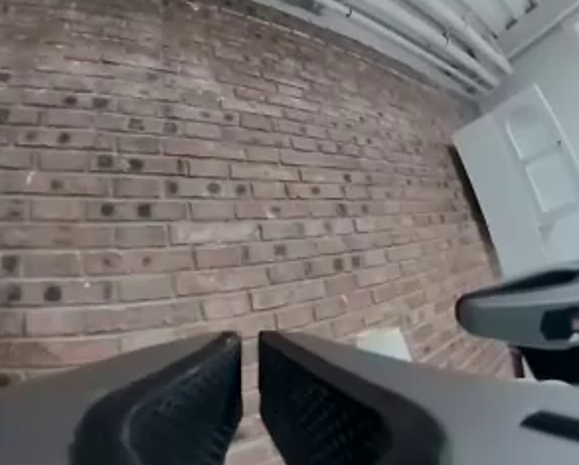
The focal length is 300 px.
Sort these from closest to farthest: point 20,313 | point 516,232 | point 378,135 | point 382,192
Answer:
point 20,313 → point 382,192 → point 378,135 → point 516,232

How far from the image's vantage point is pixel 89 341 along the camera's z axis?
1.654 feet

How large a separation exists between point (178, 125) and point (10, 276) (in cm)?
55.2

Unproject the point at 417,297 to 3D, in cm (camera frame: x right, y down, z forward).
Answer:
(47.1, 24.6, 108.7)

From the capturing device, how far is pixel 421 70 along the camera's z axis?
6.402 feet

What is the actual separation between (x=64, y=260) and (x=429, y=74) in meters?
2.50

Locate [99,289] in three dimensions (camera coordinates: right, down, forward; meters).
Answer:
(-0.381, 0.131, 0.539)

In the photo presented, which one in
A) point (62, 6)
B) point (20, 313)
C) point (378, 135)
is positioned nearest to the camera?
point (20, 313)

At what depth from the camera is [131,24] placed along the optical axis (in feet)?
2.39

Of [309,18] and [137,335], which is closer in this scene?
[137,335]

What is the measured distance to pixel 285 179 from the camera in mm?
895

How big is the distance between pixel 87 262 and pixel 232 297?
33.4 cm

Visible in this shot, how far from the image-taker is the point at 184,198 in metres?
0.70

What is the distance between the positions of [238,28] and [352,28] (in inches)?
32.63

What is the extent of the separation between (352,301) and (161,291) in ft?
1.82

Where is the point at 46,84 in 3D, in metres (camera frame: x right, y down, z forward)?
(-0.617, -0.363, 0.542)

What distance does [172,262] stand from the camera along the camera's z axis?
0.64 metres

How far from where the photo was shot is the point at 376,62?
155.8cm

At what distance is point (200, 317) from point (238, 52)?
906mm

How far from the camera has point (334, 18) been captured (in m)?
1.38

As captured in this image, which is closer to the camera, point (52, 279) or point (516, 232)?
point (52, 279)

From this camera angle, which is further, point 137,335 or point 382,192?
point 382,192

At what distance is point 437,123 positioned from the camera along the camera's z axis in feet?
5.66
